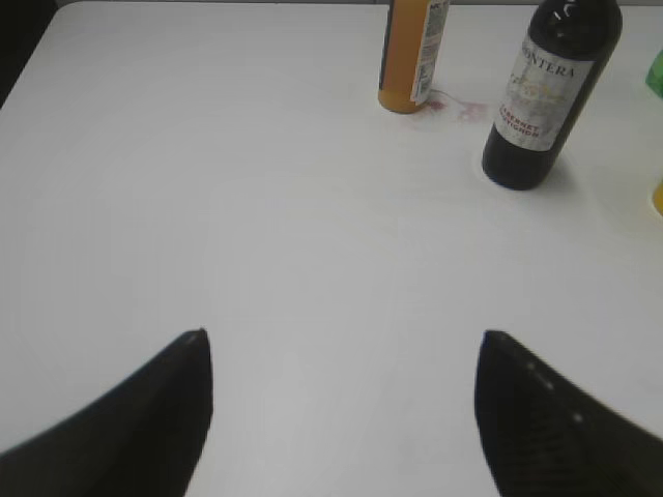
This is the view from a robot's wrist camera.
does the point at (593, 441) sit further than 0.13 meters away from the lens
No.
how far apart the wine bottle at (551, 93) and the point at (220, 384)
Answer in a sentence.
A straight line from the wine bottle at (551, 93) to the point at (220, 384) would be 0.312 meters long.
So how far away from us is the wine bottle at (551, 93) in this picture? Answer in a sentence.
The camera is separated from the wine bottle at (551, 93) by 0.377 meters.
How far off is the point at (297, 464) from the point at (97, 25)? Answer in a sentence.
Between the point at (97, 25) and the point at (297, 464), the distance is 0.546 meters.
